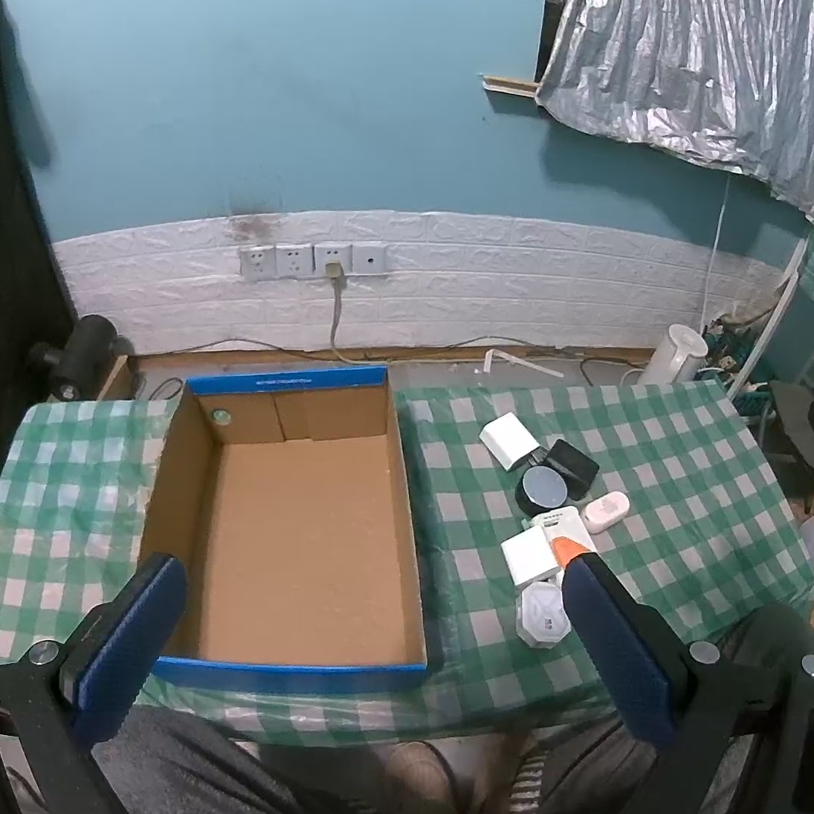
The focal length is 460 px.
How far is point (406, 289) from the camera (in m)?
1.064
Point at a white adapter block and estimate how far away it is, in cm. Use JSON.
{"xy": [505, 435], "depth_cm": 53.8}
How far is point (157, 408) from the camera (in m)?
0.578
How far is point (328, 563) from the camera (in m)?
0.449
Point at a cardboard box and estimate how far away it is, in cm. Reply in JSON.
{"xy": [278, 499], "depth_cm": 50.2}
